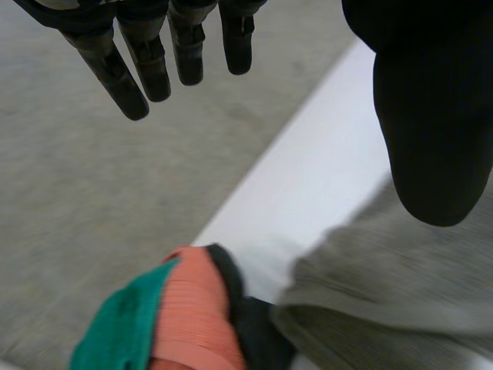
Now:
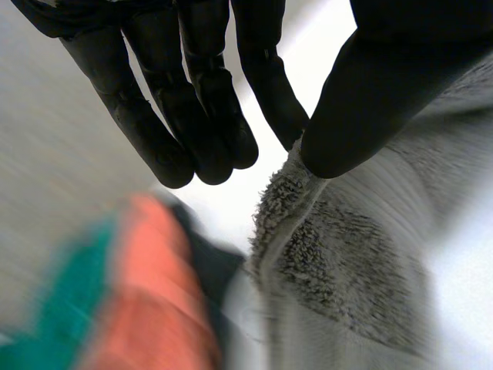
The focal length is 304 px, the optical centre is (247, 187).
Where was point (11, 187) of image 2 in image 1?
[62, 233]
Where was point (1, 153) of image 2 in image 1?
[56, 200]
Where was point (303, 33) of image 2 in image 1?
[349, 72]
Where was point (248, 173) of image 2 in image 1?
[298, 222]
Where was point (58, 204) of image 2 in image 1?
[104, 249]
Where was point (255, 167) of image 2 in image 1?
[306, 216]
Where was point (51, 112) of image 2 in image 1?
[102, 159]
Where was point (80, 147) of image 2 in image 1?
[127, 192]
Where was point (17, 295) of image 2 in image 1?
[61, 342]
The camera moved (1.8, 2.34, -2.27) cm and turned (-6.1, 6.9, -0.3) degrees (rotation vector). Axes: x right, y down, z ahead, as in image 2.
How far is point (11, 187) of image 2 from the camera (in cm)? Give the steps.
Same point in image 1: (62, 233)
Lens distortion: small
Without the rotation = (62, 233) rotated by (6.1, -6.9, 0.3) degrees = (10, 202)
Disparity in y = 202 − 187 = 15 px
Pixels from centre = 202 − 187 = 15 px
Depth = (focal length × move down − pixels from centre × move ahead) ÷ disparity = (304 × 2.34 − 15 × (-2.27)) ÷ 15 = (711.36 − (-34.05)) ÷ 15 = 745.41 ÷ 15 = 49.7 cm
